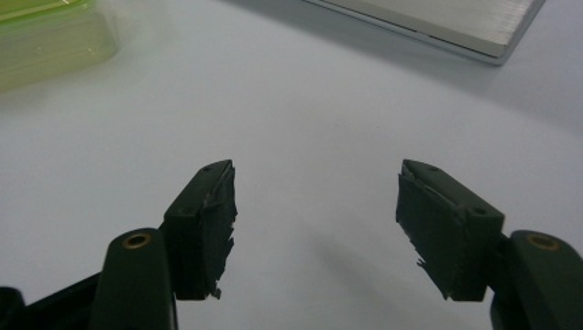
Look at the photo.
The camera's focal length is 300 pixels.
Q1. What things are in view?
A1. A black two-fingered gripper, a translucent green container, and a flat silver object are in view on a white surface.

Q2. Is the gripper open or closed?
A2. The gripper is open.

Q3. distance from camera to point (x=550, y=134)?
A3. From where the picture was taken, point (x=550, y=134) is about 7.2 inches away.

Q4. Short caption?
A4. Gripper over a white surface

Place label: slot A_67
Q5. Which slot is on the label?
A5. A_67

